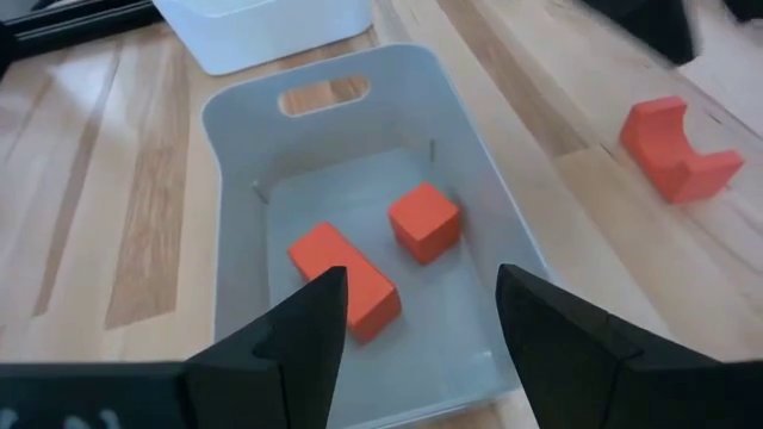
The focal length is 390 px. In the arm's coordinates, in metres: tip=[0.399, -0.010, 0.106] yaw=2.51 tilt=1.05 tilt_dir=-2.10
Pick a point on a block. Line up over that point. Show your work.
Block: at (322, 250)
Going straight down, the gripper lands at: (443, 387)
Error right in the image ≈ -0.058 m
Error up in the image ≈ 0.063 m
Image right, in the arm's axes = (cos(yaw), sin(yaw)) = (cos(2.51), sin(2.51)) = (-0.807, 0.590)
Image up, in the arm's axes = (-sin(yaw), cos(yaw)) = (-0.590, -0.807)
Move = error right × image right + error up × image up = -0.058 × (-0.807, 0.590) + 0.063 × (-0.590, -0.807) = (0.010, -0.085) m
New position = tip + move = (0.399, -0.010) + (0.010, -0.085) = (0.409, -0.095) m
Distance to move = √(0.010² + (-0.085)²) = 0.086 m
Already lined up (within 0.02 m)? 0.086 ≥ 0.02, so no
